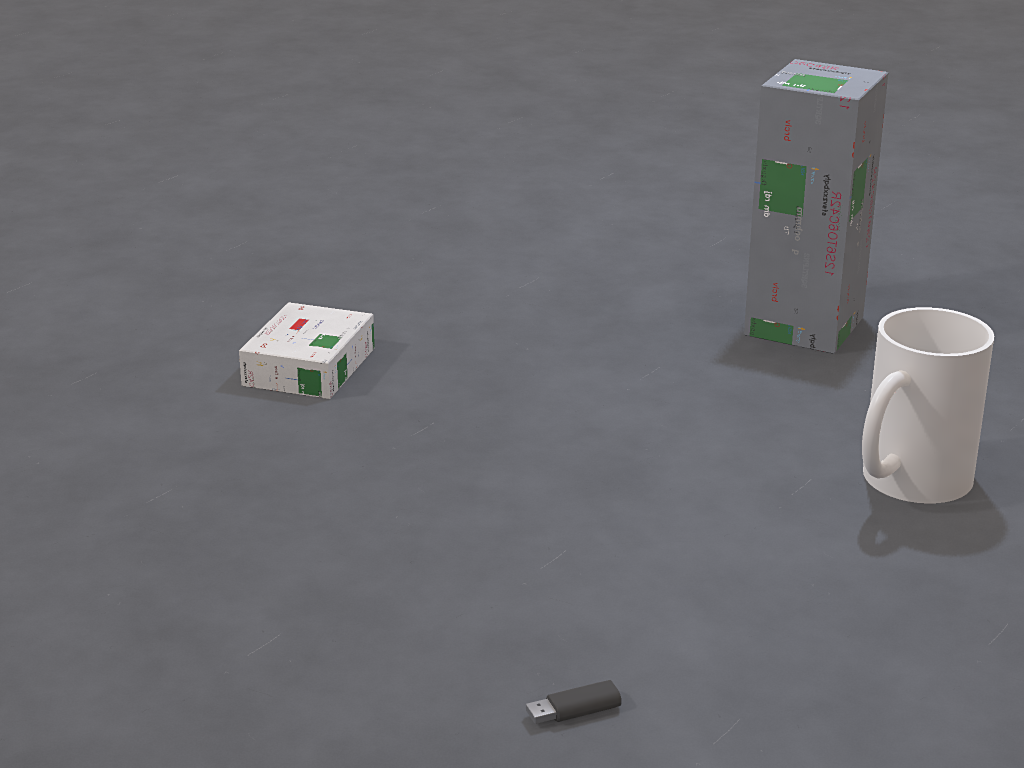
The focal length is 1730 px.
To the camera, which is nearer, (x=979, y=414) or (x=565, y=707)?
(x=565, y=707)

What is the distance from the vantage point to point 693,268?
1400 mm

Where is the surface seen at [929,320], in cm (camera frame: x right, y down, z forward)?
(26.2, -4.0, 109.0)

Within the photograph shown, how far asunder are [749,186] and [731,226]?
100 mm

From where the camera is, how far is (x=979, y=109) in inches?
69.40

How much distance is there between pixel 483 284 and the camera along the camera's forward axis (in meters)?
1.371

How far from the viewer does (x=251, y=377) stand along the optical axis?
1.208 m

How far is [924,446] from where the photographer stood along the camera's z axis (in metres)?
1.057

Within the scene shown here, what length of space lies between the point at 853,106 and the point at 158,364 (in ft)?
1.707

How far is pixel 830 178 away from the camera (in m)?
1.205

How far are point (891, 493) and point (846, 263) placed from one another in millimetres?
219

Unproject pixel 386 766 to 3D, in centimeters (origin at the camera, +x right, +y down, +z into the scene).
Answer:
(-6.2, 18.8, 85.2)

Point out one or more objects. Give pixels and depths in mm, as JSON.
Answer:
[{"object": "USB stick", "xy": [575, 702], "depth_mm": 882}, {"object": "mug", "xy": [926, 404], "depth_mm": 1044}]

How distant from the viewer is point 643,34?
2.006 metres

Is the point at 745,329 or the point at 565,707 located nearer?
the point at 565,707

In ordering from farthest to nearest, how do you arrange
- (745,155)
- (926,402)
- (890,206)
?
(745,155)
(890,206)
(926,402)

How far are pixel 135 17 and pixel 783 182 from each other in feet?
3.612

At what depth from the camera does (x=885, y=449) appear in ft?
3.520
